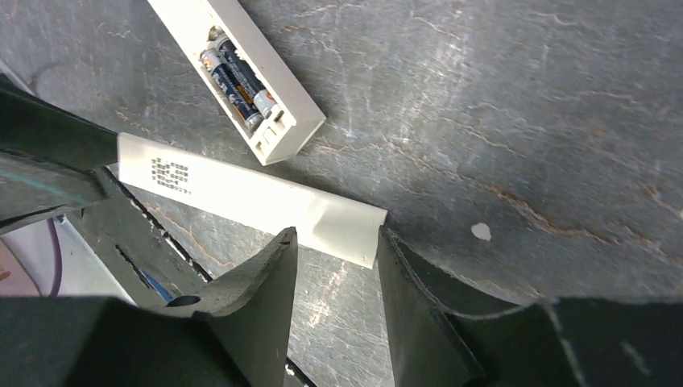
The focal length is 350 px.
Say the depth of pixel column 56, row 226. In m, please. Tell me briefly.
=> The distance from the camera to pixel column 56, row 226 is 0.425 m.
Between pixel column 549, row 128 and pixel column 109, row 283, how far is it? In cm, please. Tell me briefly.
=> Taking depth into account, pixel column 109, row 283 and pixel column 549, row 128 are 42.5 cm apart.
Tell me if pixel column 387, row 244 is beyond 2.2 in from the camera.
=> yes
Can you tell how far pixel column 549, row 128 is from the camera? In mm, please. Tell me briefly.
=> Looking through the camera, pixel column 549, row 128 is about 107 mm away.
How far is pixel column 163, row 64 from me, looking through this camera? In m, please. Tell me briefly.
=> In this image, the depth of pixel column 163, row 64 is roughly 0.212 m.
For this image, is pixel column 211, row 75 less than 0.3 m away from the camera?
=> yes
